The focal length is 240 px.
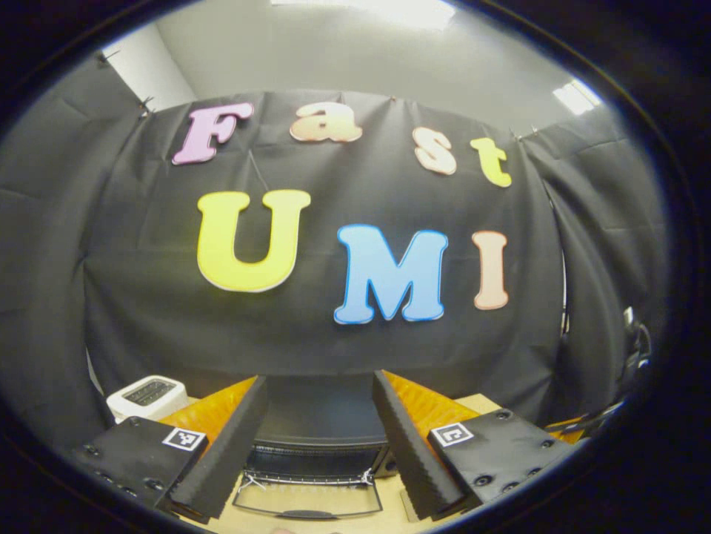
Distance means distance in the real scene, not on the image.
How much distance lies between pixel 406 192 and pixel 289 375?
735 millimetres

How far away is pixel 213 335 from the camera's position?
57.8cm

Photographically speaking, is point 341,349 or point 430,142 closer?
point 341,349

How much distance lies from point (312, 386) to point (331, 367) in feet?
0.296

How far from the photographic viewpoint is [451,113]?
32.07 inches

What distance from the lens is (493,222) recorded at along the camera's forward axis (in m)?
0.782

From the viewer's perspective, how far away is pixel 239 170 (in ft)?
2.072

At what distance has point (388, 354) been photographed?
668 millimetres

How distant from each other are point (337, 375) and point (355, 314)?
0.715ft

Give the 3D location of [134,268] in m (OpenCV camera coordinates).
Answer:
(-0.730, 0.002, 0.535)

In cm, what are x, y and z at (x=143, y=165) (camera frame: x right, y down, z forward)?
(-79.9, -47.7, 55.9)

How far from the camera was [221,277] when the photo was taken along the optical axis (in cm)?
59.0

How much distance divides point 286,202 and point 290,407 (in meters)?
0.693

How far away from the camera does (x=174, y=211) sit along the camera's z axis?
57.7 cm

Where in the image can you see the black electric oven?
(317, 415)

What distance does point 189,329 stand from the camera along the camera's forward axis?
1.854 feet

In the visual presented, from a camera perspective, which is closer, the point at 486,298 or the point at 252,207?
the point at 252,207

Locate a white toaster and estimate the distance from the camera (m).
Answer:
(147, 395), 0.314 m
